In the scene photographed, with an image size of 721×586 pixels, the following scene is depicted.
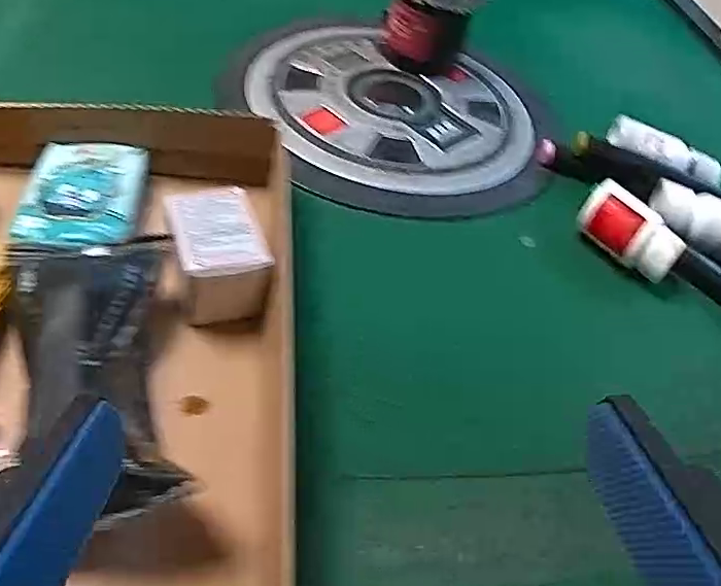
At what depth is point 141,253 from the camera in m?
0.240

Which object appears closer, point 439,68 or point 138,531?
point 138,531

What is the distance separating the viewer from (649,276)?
320 mm

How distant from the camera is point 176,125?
29.7 cm

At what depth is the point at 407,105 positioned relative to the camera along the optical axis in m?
0.401

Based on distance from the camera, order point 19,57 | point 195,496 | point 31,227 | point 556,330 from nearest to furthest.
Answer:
point 195,496 → point 31,227 → point 556,330 → point 19,57

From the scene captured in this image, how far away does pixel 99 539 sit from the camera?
195 mm

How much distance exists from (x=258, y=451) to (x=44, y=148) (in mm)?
195

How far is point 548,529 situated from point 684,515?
0.552 ft

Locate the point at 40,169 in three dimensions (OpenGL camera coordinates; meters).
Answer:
(-0.155, 0.057, -0.275)

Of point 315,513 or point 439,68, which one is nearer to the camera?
point 315,513

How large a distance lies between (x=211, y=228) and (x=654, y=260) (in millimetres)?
226

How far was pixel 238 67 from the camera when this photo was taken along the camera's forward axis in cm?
40.0

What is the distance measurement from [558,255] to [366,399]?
5.66 inches

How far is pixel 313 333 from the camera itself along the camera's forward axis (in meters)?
0.276

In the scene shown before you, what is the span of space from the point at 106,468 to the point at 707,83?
623 millimetres

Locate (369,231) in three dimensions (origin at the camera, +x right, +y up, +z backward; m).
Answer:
(0.004, 0.031, -0.322)

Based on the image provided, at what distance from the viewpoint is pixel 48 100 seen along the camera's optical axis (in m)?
0.348

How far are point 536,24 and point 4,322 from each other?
505mm

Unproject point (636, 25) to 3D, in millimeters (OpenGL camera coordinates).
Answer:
(298, 280, -590)

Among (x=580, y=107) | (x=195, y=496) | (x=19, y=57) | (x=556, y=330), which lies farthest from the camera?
(x=580, y=107)

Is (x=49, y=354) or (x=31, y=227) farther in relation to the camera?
(x=31, y=227)

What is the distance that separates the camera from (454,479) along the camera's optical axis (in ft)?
0.790
